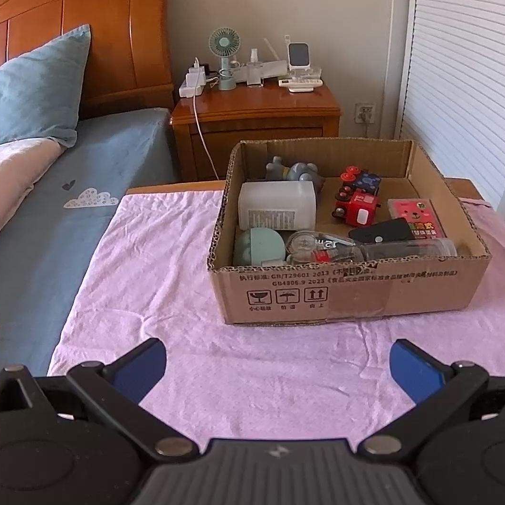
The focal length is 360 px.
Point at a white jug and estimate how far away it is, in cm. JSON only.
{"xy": [278, 210], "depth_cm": 36.9}
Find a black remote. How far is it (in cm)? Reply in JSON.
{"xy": [382, 232], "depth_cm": 37.2}
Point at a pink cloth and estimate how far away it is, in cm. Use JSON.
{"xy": [168, 281], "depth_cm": 37.4}
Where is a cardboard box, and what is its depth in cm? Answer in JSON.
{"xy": [349, 293], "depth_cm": 29.9}
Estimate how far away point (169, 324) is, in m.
0.332
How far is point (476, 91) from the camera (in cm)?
73.4
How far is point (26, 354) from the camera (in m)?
0.385
